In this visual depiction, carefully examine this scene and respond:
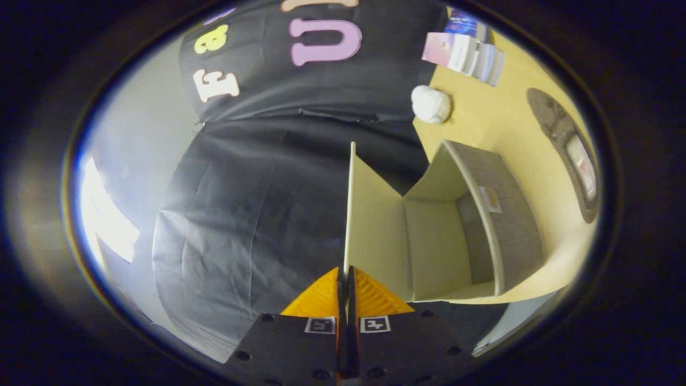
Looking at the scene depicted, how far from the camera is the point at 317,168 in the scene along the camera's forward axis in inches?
26.29

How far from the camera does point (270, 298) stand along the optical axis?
43.6cm

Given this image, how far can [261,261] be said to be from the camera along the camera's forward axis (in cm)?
49.4

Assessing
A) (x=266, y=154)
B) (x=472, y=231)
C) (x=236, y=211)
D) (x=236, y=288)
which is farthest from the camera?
(x=266, y=154)

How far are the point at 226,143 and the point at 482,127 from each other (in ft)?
3.44

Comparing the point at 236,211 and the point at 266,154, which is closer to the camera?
the point at 236,211

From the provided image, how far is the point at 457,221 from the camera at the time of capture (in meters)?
0.37

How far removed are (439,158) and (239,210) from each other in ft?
2.14

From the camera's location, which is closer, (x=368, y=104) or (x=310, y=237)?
(x=310, y=237)

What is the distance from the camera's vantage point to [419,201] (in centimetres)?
38.4

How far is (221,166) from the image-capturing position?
2.149ft

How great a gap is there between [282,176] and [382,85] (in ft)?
2.11

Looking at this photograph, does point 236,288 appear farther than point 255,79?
No

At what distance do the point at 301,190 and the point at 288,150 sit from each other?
230 mm

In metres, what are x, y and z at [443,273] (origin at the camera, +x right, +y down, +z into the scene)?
(0.200, 0.176, 0.296)

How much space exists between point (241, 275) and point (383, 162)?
748 mm

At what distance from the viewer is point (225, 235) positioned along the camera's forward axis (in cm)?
52.5

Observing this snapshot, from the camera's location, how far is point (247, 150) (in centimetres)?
69.5

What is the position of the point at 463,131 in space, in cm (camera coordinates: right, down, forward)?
(32.8, -22.0, 37.8)

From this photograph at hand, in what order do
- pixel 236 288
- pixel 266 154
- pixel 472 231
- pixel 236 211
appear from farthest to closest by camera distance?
pixel 266 154 > pixel 236 211 > pixel 236 288 > pixel 472 231

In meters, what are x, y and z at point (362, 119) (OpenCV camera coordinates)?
(0.075, -0.464, 0.803)

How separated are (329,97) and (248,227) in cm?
74.1

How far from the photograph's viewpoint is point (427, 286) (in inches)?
11.01
